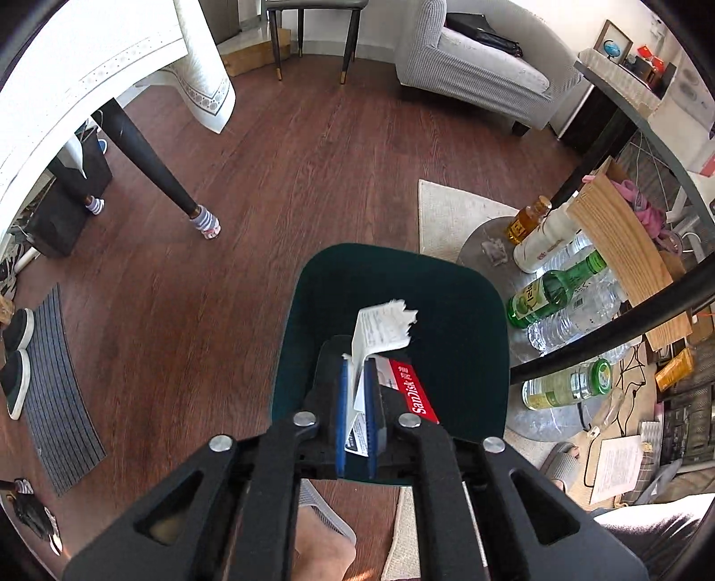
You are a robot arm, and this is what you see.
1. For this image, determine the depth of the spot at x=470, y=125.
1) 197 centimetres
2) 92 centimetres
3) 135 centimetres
2)
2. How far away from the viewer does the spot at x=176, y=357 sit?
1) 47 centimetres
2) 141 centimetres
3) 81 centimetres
1)
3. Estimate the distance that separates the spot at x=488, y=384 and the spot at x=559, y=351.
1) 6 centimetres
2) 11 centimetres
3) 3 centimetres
2)
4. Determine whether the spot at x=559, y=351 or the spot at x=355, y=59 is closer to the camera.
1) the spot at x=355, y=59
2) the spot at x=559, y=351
2)
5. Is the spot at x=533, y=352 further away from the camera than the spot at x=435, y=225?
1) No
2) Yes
1)
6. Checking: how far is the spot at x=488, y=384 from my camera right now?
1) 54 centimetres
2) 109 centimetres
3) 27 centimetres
3)
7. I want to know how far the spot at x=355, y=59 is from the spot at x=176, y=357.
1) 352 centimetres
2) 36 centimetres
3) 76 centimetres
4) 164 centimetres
4)
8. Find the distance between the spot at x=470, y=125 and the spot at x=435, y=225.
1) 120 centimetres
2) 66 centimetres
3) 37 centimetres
2)
